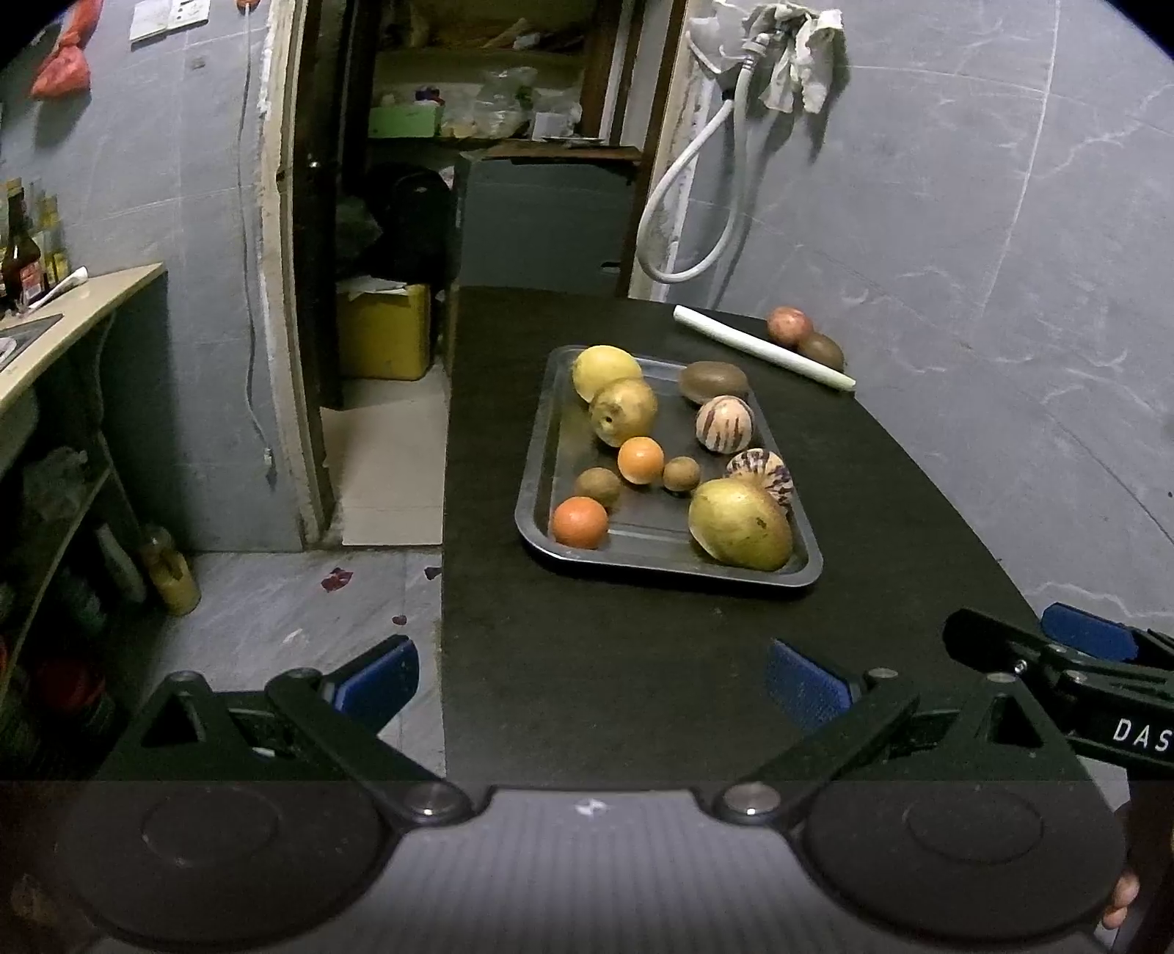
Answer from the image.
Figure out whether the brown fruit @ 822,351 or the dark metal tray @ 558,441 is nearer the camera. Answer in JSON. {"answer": "dark metal tray"}
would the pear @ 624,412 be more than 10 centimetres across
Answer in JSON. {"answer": false}
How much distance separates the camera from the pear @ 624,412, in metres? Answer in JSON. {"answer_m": 0.398}
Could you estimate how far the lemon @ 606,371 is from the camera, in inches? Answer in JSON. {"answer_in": 17.6}
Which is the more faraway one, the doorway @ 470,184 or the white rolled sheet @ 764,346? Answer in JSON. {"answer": "doorway"}
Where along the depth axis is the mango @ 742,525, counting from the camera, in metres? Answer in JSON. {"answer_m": 0.320}
